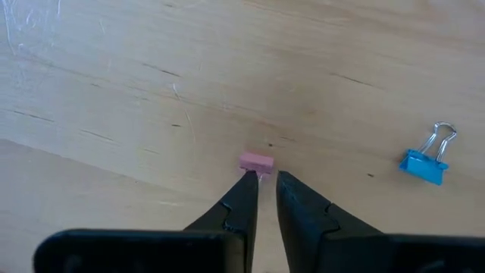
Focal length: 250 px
Question: Camera-to-tiny pink binder clip seen at (257,161) range? Answer in cm. No need to be exact.
Answer: 12 cm

